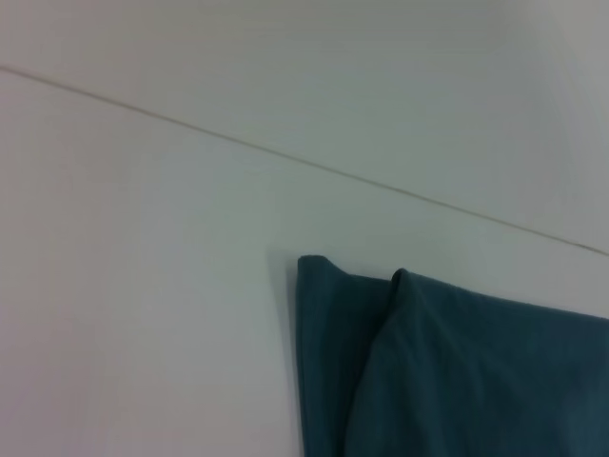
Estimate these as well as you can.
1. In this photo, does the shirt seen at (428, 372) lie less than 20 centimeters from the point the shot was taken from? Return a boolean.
False
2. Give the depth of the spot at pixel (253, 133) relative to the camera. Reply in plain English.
It's about 32.5 centimeters away.
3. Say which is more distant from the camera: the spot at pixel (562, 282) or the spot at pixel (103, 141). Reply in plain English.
It's the spot at pixel (562, 282).
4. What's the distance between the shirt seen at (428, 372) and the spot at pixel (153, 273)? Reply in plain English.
Approximately 12.7 centimeters.
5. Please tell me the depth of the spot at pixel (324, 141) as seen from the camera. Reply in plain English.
That's 34.7 centimeters.
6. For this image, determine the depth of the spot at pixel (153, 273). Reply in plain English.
Estimated at 24.4 centimeters.
